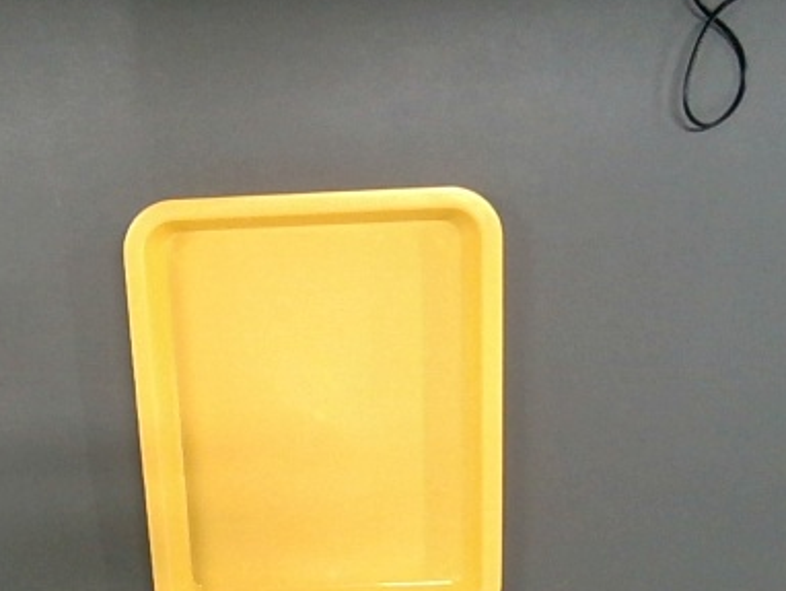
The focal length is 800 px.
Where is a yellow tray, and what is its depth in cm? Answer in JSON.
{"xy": [315, 332], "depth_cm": 59.7}
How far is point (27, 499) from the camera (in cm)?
64.0
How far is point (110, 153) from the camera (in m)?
0.583
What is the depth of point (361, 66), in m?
0.561
